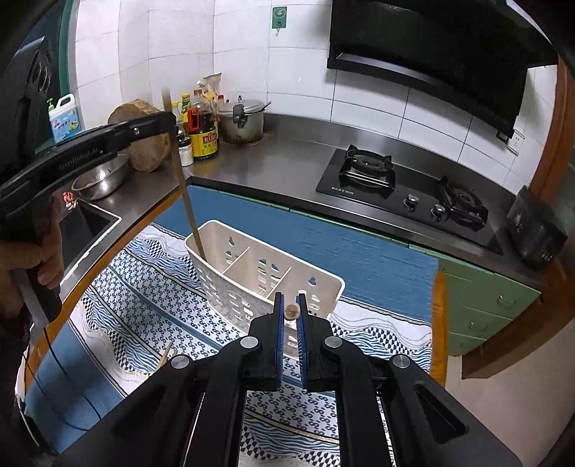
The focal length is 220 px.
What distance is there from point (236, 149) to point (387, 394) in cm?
98.0

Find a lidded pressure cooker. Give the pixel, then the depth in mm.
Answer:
(243, 120), 771 mm

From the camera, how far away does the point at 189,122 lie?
70.6 cm

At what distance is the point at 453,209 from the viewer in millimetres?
655

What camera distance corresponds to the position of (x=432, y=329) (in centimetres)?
32.2

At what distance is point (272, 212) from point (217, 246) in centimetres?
23.8

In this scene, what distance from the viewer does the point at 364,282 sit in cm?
40.0

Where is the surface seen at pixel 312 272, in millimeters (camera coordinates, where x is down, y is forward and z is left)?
(31, 247, -29)

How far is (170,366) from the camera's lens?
0.206 ft

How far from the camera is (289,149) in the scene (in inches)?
35.64

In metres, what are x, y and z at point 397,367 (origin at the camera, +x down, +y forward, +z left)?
(0.044, 0.063, -0.039)

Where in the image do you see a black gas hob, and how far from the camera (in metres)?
(403, 187), 0.744 metres

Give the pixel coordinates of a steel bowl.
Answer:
[102,178]

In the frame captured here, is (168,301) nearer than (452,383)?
Yes

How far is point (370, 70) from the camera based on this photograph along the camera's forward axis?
640 mm

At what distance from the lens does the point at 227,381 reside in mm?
60

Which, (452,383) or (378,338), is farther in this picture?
(452,383)

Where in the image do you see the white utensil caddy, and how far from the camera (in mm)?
(266,273), 295 mm

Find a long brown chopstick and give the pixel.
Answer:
[183, 187]

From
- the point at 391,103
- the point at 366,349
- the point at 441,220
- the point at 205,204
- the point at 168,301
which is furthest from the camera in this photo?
the point at 391,103

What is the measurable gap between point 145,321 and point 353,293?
0.380m

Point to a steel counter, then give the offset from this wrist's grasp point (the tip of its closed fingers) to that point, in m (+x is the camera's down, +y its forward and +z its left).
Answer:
[288,151], offset (-0.437, 0.762, -0.006)

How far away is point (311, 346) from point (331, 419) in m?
0.254
